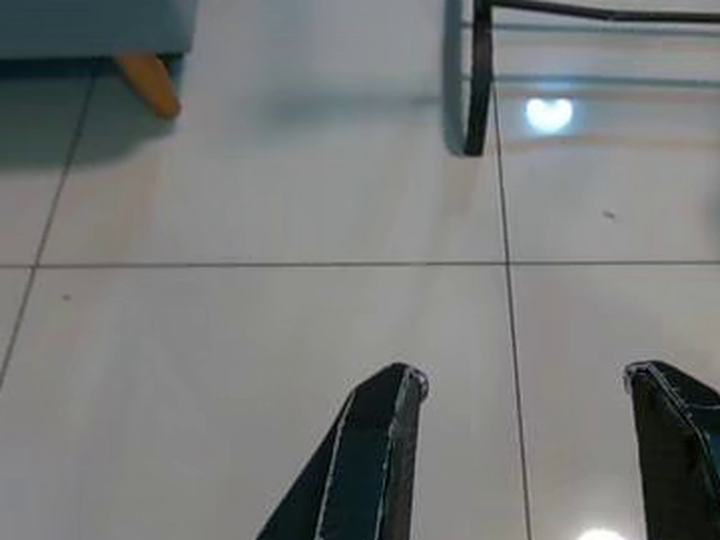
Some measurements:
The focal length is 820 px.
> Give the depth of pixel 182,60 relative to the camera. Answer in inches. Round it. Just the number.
45
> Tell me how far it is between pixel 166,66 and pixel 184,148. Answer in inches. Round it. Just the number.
5
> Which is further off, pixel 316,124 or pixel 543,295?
pixel 316,124
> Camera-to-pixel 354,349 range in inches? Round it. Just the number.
35
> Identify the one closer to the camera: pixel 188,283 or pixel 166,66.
pixel 188,283
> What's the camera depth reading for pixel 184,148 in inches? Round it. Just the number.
41
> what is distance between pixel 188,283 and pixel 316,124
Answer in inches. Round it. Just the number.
11
